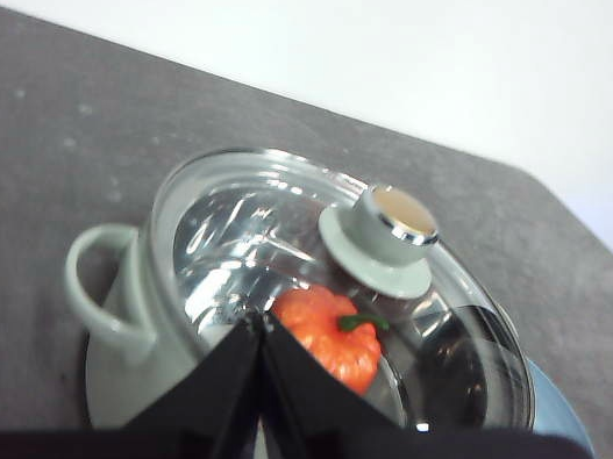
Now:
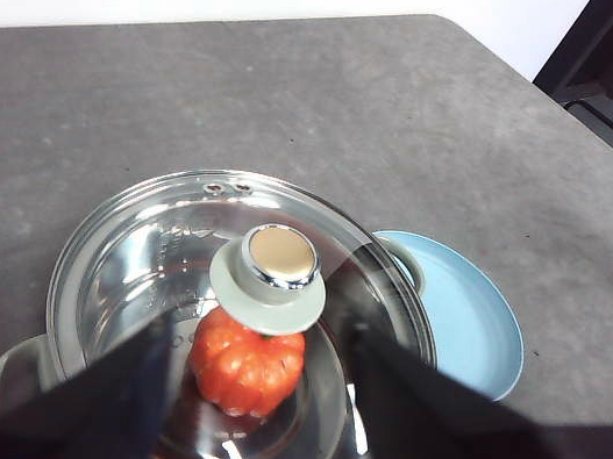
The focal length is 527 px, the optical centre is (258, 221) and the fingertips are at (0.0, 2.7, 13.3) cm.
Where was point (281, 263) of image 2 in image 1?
[401, 217]
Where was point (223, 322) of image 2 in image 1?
[303, 298]
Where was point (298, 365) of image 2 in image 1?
[372, 369]
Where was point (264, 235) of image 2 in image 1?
[388, 194]
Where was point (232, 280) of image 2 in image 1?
[342, 234]
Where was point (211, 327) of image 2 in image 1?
[288, 300]
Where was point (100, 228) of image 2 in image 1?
[212, 173]
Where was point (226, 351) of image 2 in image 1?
[301, 325]
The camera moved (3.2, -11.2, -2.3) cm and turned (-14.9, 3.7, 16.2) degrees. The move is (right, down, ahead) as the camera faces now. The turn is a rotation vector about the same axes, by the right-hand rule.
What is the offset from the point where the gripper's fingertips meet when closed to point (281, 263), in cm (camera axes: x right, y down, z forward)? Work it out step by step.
In image 1: (401, 217)
Lens distortion: small
Corrected for the turn = (401, 217) rotated by (14.9, -3.7, -16.2) degrees = (344, 42)
Parallax in y = 42 − 263 = -221 px
Pixels from centre = 42 − 221 = -179 px
Depth = (focal length × move down − pixels from centre × move ahead) / parallax = (527 × (-11.2) − (-179) × (-2.3)) / (-221) = (-5902.4 − 411.7) / (-221) = -6314.1 / (-221) = 28.6 cm
Right of the camera = (x − centre x) × depth / focal length = (281 − 258) × 28.6 / 527 = 1.2 cm
Down from the camera = (y − centre y) × depth / focal length = (263 − 221) × 28.6 / 527 = 2.3 cm
From the fingertips = (right, down, depth) − fingertips = (1.2, 2.3, 28.6) − (0.0, 2.7, 13.3) = (1.2, -0.4, 15.3) cm
If I closed now, would that point be between the fingertips? no
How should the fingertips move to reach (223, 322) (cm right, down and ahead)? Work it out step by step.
In image 1: (303, 298)
Lens distortion: small
Corrected for the turn = (303, 298) rotated by (14.9, -3.7, -16.2) degrees = (269, 151)
Parallax in y = 151 − 322 = -171 px
Pixels from centre = 151 − 221 = -70 px
Depth = (focal length × move down − pixels from centre × move ahead) / parallax = (527 × (-11.2) − (-70) × (-2.3)) / (-171) = (-5902.4 − 161) / (-171) = -6063.4 / (-171) = 35.5 cm
Right of the camera = (x − centre x) × depth / focal length = (223 − 258) × 35.5 / 527 = -2.4 cm
Down from the camera = (y − centre y) × depth / focal length = (322 − 221) × 35.5 / 527 = 6.8 cm
From the fingertips = (right, down, depth) − fingertips = (-2.4, 6.8, 35.5) − (0.0, 2.7, 13.3) = (-2.4, 4.1, 22.2) cm
If I closed now, would that point be between the fingertips? no
